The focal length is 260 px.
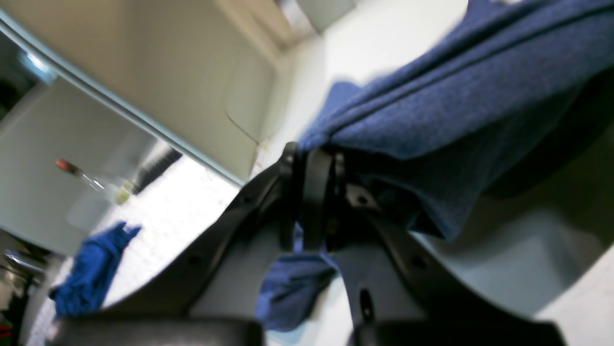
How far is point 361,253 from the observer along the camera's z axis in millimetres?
81

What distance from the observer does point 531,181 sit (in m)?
0.17

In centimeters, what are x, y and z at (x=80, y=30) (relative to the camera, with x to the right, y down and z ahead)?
(-25.7, -16.1, 28.4)

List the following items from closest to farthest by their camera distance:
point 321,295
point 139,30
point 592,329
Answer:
point 592,329 → point 321,295 → point 139,30

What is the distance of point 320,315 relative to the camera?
0.23 meters

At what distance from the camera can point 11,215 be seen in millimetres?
758

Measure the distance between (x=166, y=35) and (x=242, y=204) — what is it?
399mm

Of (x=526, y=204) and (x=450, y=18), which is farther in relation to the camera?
(x=450, y=18)

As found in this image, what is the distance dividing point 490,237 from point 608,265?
5.4 cm

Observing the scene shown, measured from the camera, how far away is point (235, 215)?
0.251ft

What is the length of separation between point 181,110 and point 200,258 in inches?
14.36

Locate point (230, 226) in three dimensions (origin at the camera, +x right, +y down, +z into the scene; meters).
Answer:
(-0.023, 0.014, 0.072)

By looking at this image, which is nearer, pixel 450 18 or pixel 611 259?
pixel 611 259

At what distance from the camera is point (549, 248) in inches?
5.74

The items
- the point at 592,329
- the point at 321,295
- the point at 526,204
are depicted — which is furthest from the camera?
the point at 321,295

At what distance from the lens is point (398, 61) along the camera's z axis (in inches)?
13.66

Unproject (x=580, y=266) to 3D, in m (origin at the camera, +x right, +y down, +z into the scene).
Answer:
(0.139, 0.047, 0.132)

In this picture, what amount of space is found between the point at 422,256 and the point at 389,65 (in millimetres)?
350

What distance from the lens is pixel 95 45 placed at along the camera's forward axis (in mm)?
294

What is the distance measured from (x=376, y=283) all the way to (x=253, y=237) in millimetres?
38

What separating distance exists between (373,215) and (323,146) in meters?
0.03

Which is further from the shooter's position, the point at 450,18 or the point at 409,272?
the point at 450,18

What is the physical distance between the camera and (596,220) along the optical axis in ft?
0.45
